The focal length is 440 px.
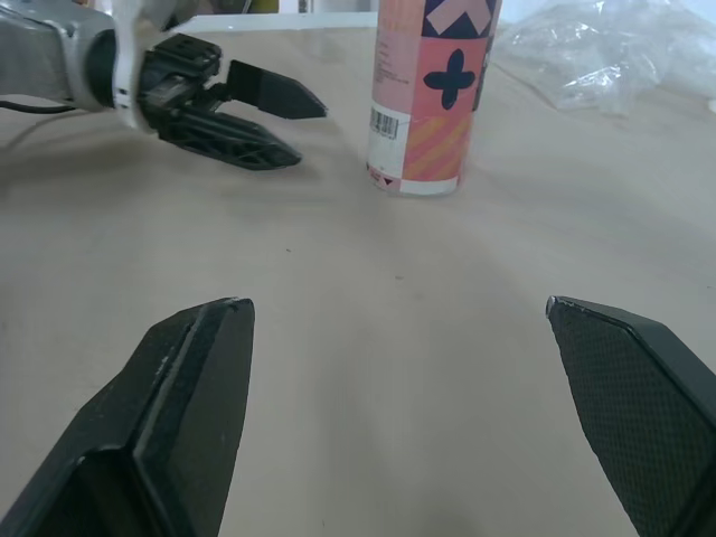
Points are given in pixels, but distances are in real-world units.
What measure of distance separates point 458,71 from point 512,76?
30.3 cm

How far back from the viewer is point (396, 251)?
0.812 feet

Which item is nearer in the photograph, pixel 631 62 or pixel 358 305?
pixel 358 305

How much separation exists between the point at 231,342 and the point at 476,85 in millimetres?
223

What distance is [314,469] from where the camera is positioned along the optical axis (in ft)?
0.478

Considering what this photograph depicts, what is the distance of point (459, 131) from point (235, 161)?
13.6 cm

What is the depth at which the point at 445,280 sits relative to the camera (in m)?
0.231

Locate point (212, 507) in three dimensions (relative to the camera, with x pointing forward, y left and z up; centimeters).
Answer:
(6.8, 2.3, -3.7)

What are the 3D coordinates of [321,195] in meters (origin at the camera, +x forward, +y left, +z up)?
(0.289, 0.025, 0.050)

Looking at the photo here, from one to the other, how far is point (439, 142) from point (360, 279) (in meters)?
0.101

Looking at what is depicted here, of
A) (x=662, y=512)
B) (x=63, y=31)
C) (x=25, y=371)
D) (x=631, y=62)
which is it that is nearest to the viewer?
(x=662, y=512)

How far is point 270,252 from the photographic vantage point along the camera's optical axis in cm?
23.8

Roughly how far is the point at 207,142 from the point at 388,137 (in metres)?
0.110

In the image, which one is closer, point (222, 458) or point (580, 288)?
point (222, 458)

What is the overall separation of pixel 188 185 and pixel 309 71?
259 mm

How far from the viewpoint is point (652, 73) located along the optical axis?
430mm

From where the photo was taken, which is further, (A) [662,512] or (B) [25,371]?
(B) [25,371]

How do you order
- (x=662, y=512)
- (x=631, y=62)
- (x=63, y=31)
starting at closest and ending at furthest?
1. (x=662, y=512)
2. (x=63, y=31)
3. (x=631, y=62)

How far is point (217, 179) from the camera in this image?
0.294 metres

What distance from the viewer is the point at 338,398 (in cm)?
16.8

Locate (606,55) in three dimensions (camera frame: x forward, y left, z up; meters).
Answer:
(0.432, -0.248, 0.216)

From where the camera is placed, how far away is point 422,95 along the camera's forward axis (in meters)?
0.247

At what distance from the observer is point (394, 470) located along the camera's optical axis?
0.485ft
